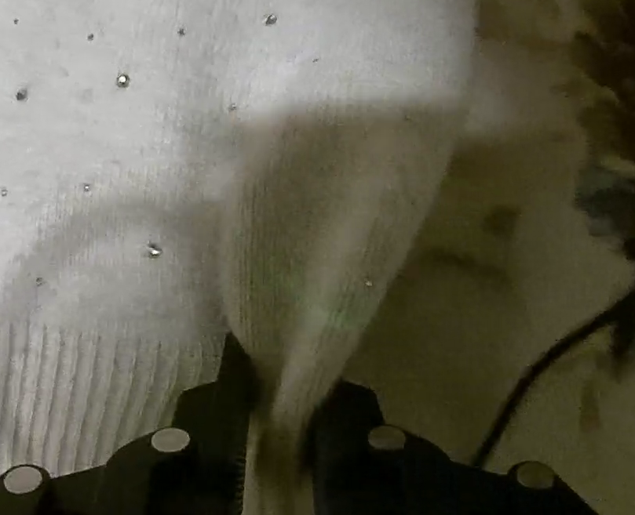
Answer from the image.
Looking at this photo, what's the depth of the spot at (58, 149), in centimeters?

The camera is 13.7 cm from the spot at (58, 149).

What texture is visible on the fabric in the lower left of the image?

Vertical knit ribbing

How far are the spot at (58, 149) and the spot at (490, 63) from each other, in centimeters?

roughly 15.6 cm

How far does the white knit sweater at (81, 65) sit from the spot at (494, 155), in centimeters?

About 14.6 cm apart.

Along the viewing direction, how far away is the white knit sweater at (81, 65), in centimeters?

I'd estimate 14.0 cm.

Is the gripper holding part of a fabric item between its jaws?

Yes, it is.

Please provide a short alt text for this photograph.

A black two-jawed gripper pinches a white knit garment dotted with small shiny studs.

